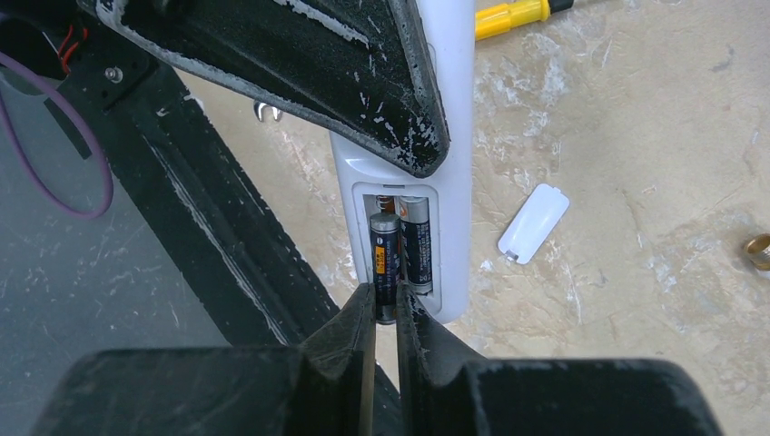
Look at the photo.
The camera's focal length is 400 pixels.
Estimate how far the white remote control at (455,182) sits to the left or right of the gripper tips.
Right: 0.8 in
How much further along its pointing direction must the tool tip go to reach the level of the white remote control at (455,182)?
Around 0.3 in
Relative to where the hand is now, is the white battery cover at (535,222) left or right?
Right
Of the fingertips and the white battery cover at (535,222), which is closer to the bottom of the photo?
The fingertips
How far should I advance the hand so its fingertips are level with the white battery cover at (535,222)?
Around 4.7 in
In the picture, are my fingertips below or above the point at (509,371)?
Above
